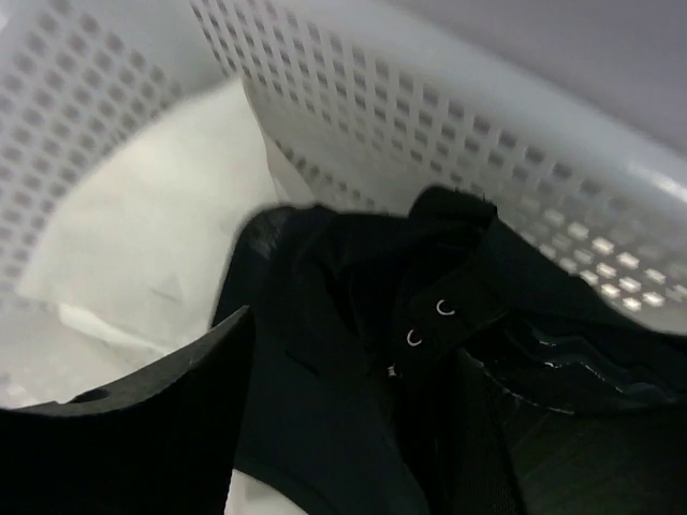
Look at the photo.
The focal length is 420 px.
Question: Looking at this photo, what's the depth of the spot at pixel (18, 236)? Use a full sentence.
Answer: The camera's distance to the spot at pixel (18, 236) comes out to 0.232 meters.

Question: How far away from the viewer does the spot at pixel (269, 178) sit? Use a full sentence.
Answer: From the viewpoint of this photo, the spot at pixel (269, 178) is 0.230 meters away.

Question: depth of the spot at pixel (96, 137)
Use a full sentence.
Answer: The spot at pixel (96, 137) appears at a camera distance of 0.237 meters.

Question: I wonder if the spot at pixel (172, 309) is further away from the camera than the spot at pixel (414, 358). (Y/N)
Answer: Y

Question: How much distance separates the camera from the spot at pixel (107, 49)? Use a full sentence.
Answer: The spot at pixel (107, 49) is at a depth of 0.215 meters.

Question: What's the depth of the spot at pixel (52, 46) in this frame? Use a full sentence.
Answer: The distance between the lens and the spot at pixel (52, 46) is 0.195 meters.

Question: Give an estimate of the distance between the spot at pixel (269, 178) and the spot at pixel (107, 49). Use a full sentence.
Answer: From the spot at pixel (269, 178) to the spot at pixel (107, 49) it is 0.105 meters.

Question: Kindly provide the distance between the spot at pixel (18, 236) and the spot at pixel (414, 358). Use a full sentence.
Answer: As the crow flies, the spot at pixel (18, 236) to the spot at pixel (414, 358) is 0.233 meters.

